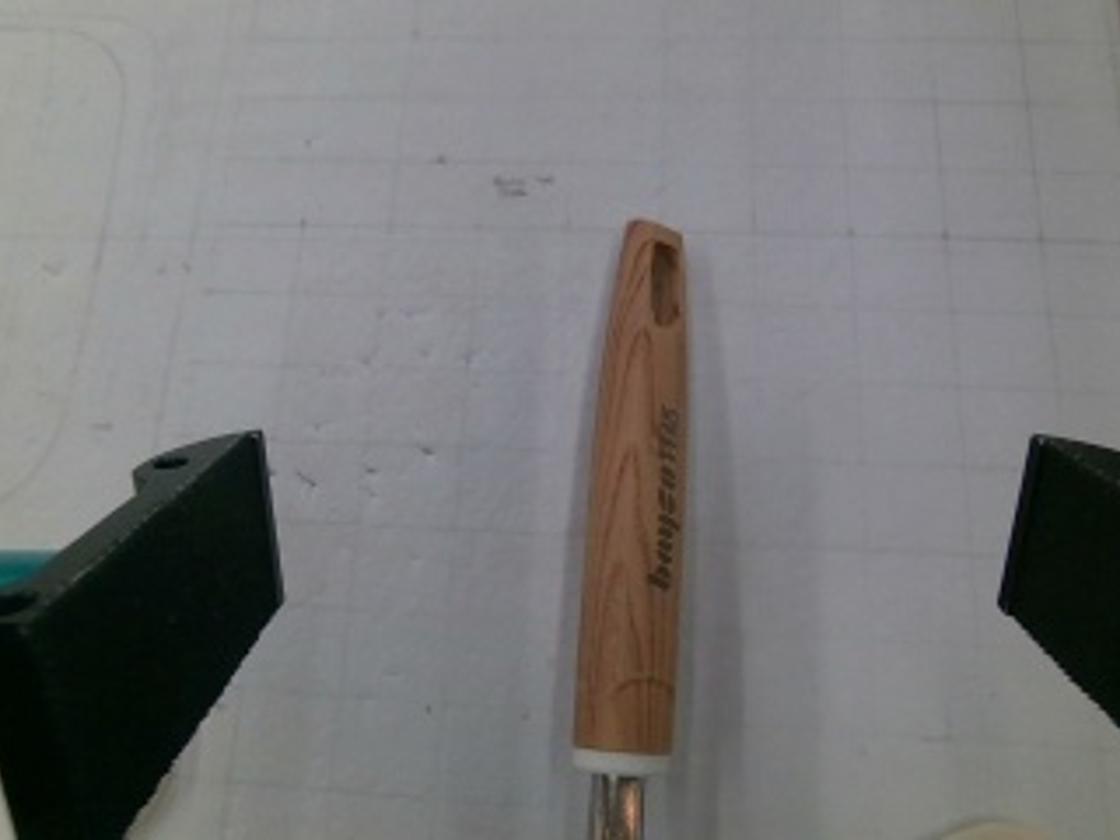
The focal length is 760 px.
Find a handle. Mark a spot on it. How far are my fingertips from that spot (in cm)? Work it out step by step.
Where the fingertips would meet: at (628, 469), depth ≈ 11.4 cm
Handle: at (635, 509), depth ≈ 15.7 cm
Forward = object depth - fingertip depth = 15.7 - 11.4 = 4.3 cm
Right of the fingertips ≈ 0.5 cm
Down from the fingertips ≈ 1.1 cm
Straight-line distance = √(forward² + right² + down²) = √(4.3² + 0.5² + 1.1²) = 4.5 cm
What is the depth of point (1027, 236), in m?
0.190
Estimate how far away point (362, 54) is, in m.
0.215
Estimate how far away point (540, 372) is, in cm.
18.9
